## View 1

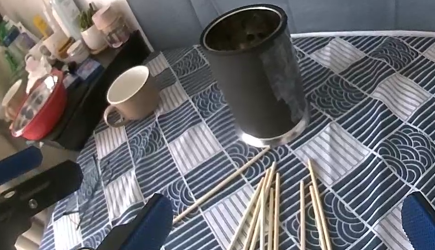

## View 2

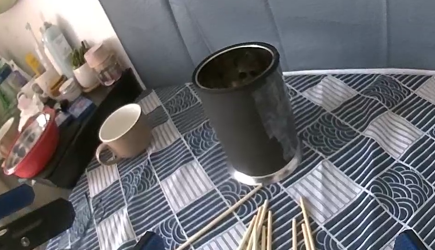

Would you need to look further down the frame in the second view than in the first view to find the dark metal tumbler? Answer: yes
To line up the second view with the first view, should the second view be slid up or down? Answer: up
